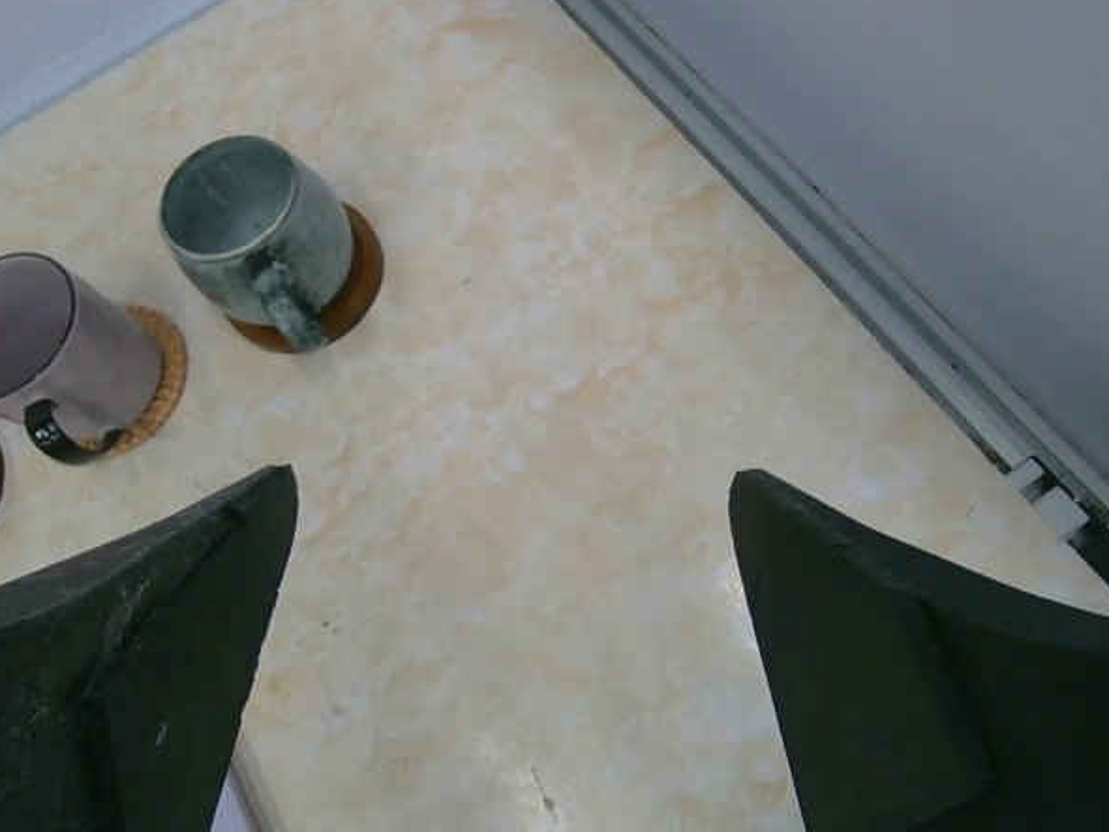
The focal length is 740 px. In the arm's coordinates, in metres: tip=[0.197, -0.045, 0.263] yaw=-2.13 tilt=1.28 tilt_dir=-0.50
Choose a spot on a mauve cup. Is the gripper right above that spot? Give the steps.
Mauve cup: at (32, 348)
Spot straight below the gripper: (606, 618)
Offset right in the image ≈ -0.312 m
Offset up in the image ≈ 0.142 m
Image right, in the arm's axes = (cos(yaw), sin(yaw)) = (cos(-2.13), sin(-2.13)) = (-0.531, -0.848)
Image up, in the arm's axes = (-sin(yaw), cos(yaw)) = (0.848, -0.531)
Move = offset right × image right + offset up × image up = -0.312 × (-0.531, -0.848) + 0.142 × (0.848, -0.531) = (0.286, 0.189) m
Target = tip + move = (0.197, -0.045) + (0.286, 0.189) = (0.483, 0.144) m
Length of the move = √(0.286² + 0.189²) = 0.343 m
Lined up (within 0.02 m)? 0.343 ≥ 0.02, so no
